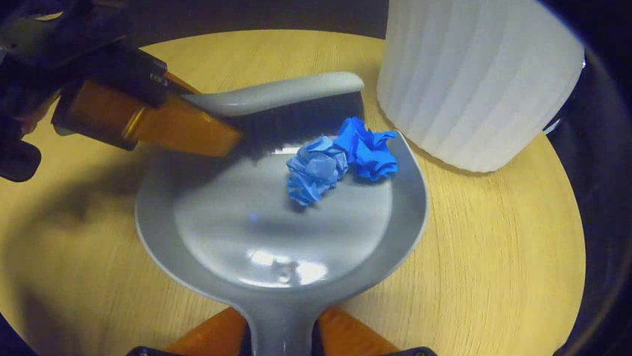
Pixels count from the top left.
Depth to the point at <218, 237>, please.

13.9 cm

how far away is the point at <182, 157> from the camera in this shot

15.9 cm

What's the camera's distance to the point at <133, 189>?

17.1 cm

